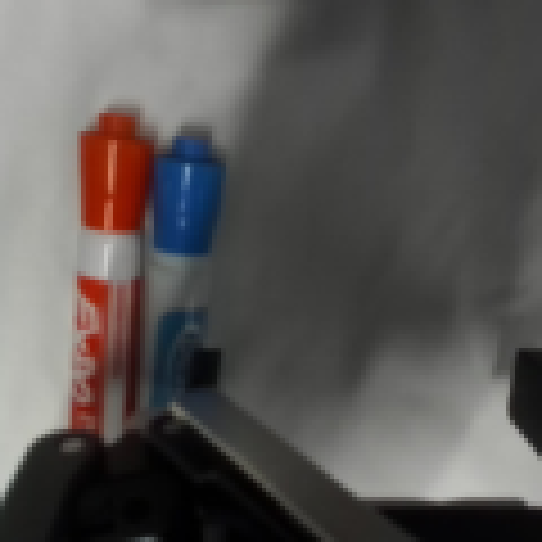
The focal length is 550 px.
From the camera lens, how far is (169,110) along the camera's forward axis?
14.4 centimetres

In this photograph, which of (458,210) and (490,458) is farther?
(490,458)

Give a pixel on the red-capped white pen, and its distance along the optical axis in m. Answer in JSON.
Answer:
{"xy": [106, 277], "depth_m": 0.142}

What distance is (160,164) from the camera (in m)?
0.14

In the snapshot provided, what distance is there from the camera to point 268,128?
0.15m

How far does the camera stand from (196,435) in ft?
0.33

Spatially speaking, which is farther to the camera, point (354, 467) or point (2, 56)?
point (354, 467)

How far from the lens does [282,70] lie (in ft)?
0.47

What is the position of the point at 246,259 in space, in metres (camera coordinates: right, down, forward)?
(-0.007, -0.003, 0.156)

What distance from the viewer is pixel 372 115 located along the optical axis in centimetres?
14.7

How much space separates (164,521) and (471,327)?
10.9 centimetres

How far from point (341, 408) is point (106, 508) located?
0.303 feet

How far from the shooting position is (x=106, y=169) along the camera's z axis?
0.14 metres

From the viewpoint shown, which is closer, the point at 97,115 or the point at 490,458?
the point at 97,115

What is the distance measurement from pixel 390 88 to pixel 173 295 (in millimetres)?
79

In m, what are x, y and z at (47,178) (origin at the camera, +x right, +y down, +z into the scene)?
(-0.060, -0.025, 0.147)

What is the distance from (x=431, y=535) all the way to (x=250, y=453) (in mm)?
30

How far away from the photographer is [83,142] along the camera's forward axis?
0.451 ft
